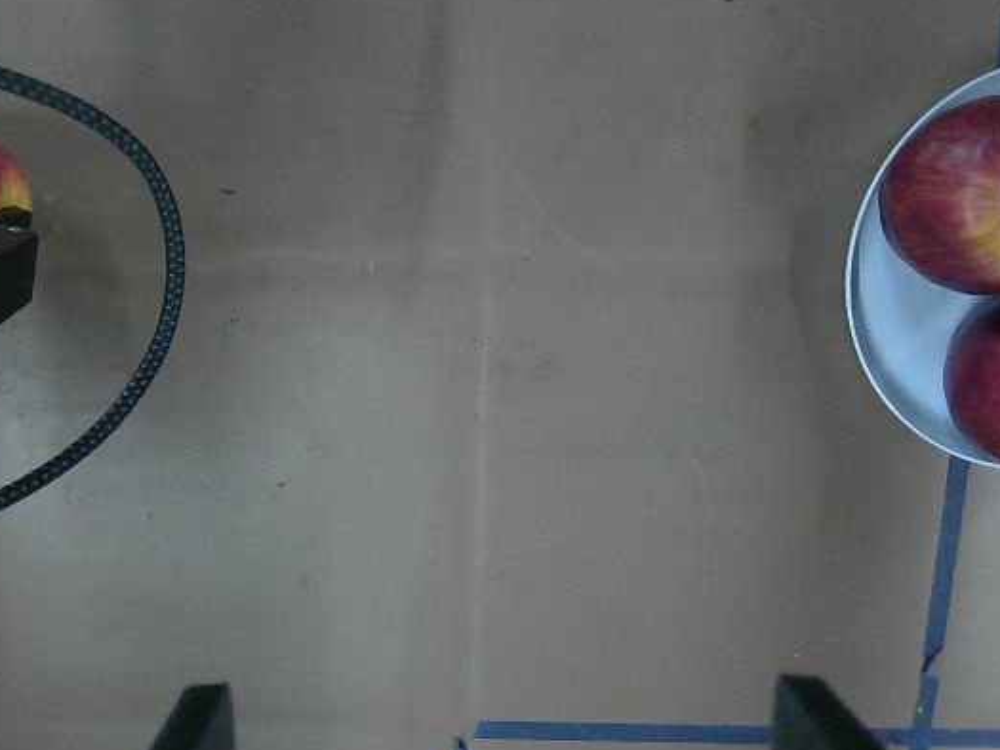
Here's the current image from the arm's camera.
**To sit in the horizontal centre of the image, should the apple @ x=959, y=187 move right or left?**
left

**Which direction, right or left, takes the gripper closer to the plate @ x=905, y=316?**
right

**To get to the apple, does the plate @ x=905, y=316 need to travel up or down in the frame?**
up

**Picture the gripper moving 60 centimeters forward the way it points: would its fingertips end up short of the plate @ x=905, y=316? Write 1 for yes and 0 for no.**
0

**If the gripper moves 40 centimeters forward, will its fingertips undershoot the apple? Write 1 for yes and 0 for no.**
0

